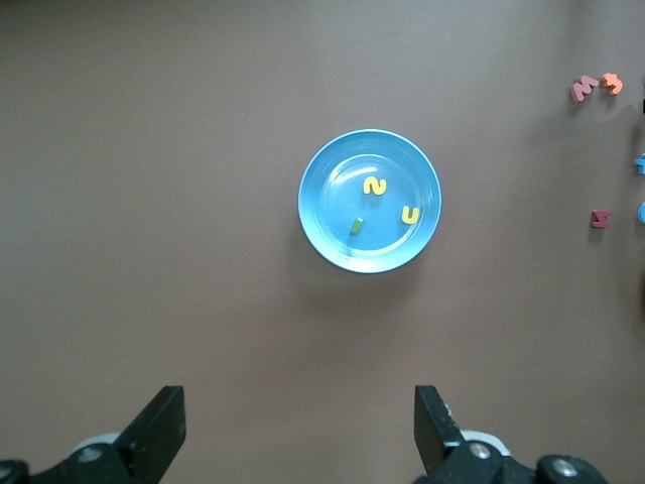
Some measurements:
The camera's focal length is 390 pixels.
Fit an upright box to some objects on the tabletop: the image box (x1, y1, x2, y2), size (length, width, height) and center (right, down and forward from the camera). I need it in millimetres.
- blue plate: [298, 129, 441, 273]; [191, 191, 23]; [66, -56, 552] mm

